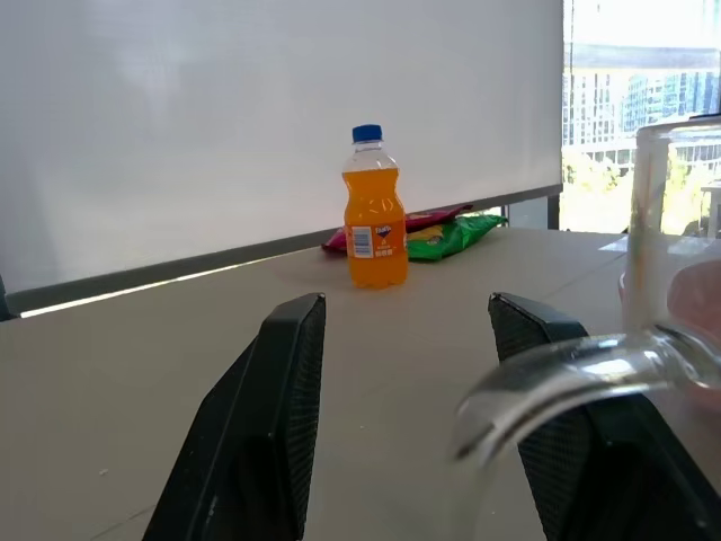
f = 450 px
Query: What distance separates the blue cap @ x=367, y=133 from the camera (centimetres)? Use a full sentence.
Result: The blue cap @ x=367, y=133 is at a depth of 43.1 cm.
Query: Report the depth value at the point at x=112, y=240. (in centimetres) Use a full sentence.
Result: The range from the camera to the point at x=112, y=240 is 63.7 cm.
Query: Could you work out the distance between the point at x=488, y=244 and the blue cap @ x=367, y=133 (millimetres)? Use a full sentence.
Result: A string stretched from the point at x=488, y=244 to the blue cap @ x=367, y=133 would measure 261 mm.
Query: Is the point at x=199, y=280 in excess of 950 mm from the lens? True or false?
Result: False.
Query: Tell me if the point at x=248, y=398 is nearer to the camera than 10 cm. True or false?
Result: True.
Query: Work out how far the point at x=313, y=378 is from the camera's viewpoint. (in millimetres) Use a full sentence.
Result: The range from the camera to the point at x=313, y=378 is 81 mm.
